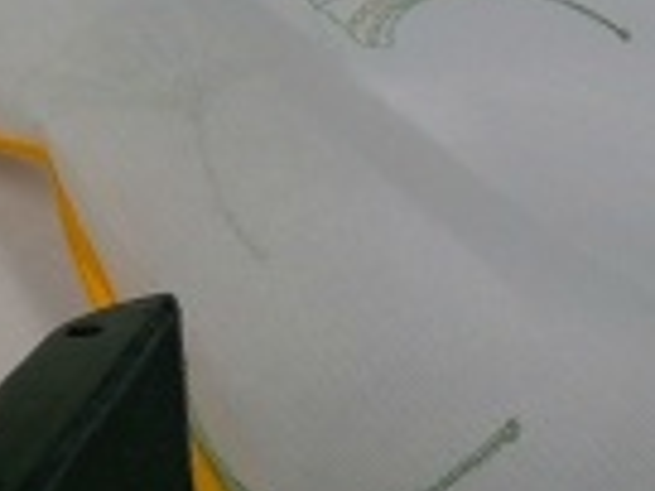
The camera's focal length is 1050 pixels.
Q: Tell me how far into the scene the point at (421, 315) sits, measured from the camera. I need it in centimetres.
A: 16 centimetres.
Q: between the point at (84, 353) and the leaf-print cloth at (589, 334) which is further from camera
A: The leaf-print cloth at (589, 334).
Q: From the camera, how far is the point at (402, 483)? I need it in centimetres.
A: 14 centimetres.
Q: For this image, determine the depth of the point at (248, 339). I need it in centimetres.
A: 15 centimetres.
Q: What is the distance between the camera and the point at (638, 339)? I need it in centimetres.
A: 16 centimetres.
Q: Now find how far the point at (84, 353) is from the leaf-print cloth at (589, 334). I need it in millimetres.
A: 96 millimetres.
